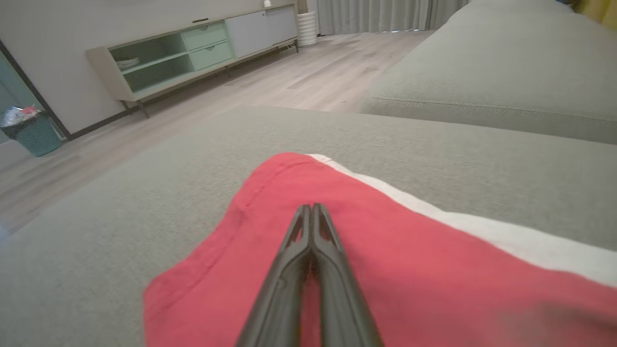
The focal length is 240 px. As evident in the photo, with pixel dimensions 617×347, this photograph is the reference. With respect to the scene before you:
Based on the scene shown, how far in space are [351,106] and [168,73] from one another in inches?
58.56

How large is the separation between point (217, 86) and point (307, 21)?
1.61 meters

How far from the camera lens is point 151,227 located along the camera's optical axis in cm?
21.7

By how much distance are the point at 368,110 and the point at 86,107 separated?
209.5 centimetres

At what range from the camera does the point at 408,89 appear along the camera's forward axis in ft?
1.54

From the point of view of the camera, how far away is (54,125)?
1524 mm

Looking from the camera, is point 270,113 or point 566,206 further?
point 270,113

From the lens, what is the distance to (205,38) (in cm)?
191.4

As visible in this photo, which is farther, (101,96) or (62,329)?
(101,96)

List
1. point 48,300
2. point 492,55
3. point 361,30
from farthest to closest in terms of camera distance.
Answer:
point 361,30
point 492,55
point 48,300

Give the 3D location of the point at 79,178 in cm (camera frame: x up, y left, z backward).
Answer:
(7.2, 116.3, -116.4)

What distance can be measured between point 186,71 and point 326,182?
228.5 centimetres

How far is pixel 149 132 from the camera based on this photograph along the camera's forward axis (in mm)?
1507

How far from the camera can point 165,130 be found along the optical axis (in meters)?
1.48

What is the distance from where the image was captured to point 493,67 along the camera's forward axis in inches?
17.46

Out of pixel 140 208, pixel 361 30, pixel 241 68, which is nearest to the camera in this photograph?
pixel 140 208

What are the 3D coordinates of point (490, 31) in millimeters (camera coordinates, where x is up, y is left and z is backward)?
(481, -541, -678)

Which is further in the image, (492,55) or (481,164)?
(492,55)

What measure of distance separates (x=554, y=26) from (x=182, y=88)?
2.58 m

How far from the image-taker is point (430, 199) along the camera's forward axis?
0.18 metres

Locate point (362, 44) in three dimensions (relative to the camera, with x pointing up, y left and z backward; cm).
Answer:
(169.0, -60.5, -267.1)

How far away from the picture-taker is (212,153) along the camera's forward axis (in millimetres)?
313

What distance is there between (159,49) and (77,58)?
518 mm
